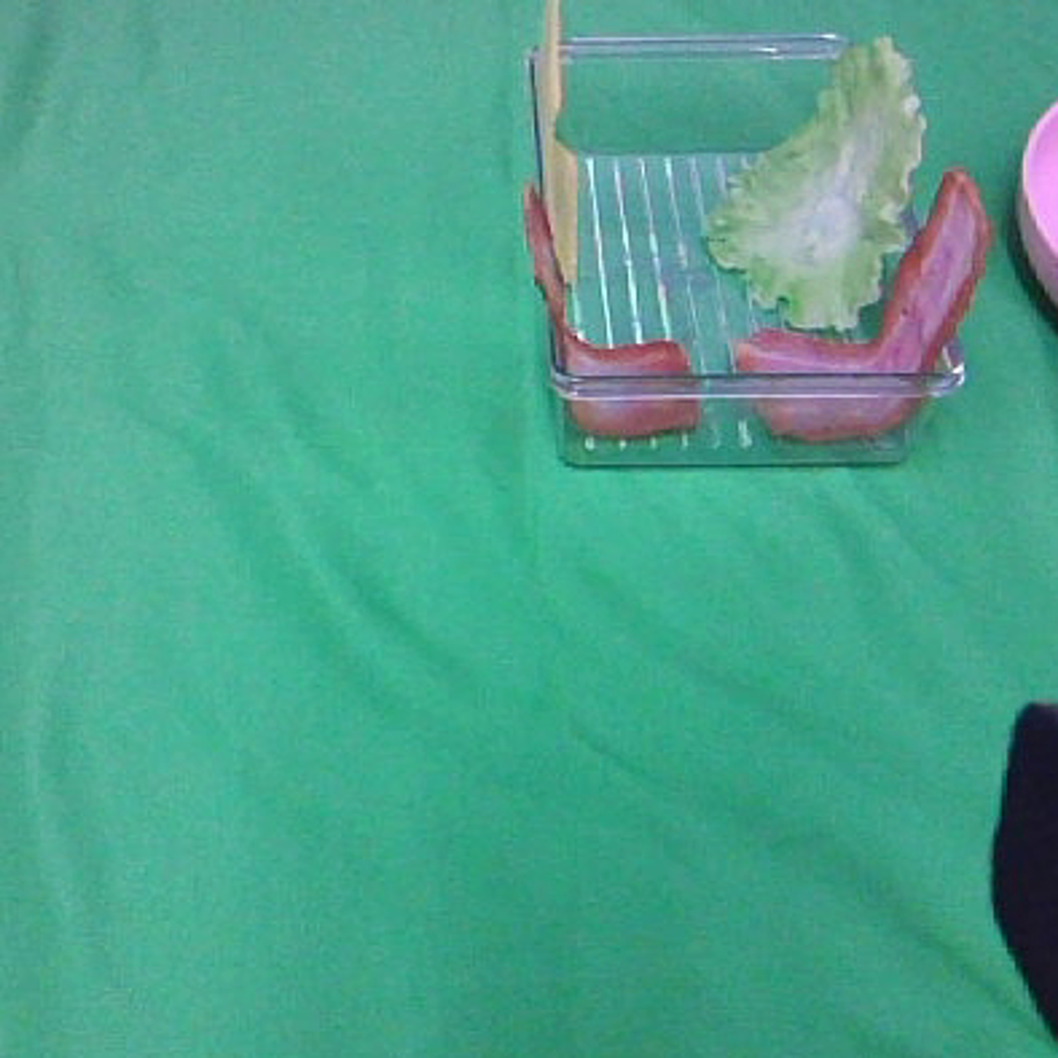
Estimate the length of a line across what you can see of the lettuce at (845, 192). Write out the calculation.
Real size ≈ 9.0 cm
Edge pixels: (752, 298), (919, 109)
Size in the image = √((919 - 752)² + (298 - 109)²) = 252 px
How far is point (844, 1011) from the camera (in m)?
0.35
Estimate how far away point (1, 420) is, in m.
0.47
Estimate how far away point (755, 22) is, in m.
0.64
